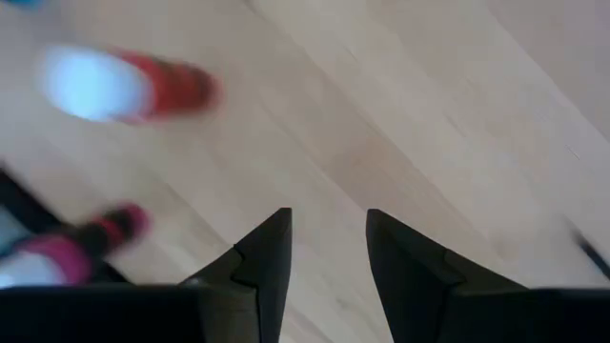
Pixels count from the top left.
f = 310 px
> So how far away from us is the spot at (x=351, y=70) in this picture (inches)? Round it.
8 inches
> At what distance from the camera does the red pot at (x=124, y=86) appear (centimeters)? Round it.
13 centimeters
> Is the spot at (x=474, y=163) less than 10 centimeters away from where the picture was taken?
no
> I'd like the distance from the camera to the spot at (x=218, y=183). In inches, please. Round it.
9 inches
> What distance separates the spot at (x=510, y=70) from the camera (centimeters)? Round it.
19 centimeters
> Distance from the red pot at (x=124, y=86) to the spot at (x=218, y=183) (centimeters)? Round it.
11 centimeters
